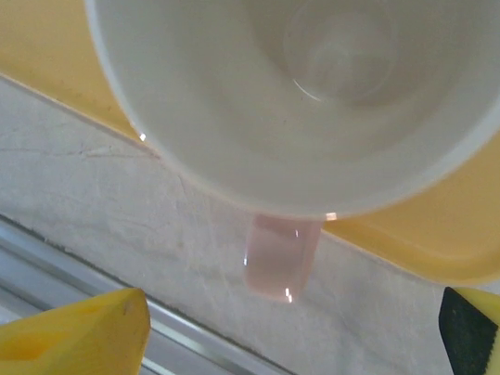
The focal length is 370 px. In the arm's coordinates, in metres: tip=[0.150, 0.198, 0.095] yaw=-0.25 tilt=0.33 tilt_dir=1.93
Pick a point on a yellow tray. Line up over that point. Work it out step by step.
Yellow tray: pixel (467, 232)
Going straight down, the gripper lands at: (326, 213)
Gap right in the image ~ 0.063 m
Gap up in the image ~ -0.007 m
Image right, in the arm's axes = (cos(yaw), sin(yaw)) = (cos(-0.25), sin(-0.25)) = (0.969, -0.247)
Image up, in the arm's axes = (-sin(yaw), cos(yaw)) = (0.247, 0.969)
Move = gap right * image right + gap up * image up = 0.063 * (0.969, -0.247) + (-0.007) * (0.247, 0.969) = (0.059, -0.022) m
Target = tip + move = (0.150, 0.198) + (0.059, -0.022) = (0.209, 0.176) m
Length of the move = sqrt(0.059**2 + (-0.022)**2) = 0.063 m
Lined up before the move (within 0.02 m)? 0.063 >= 0.02, so no
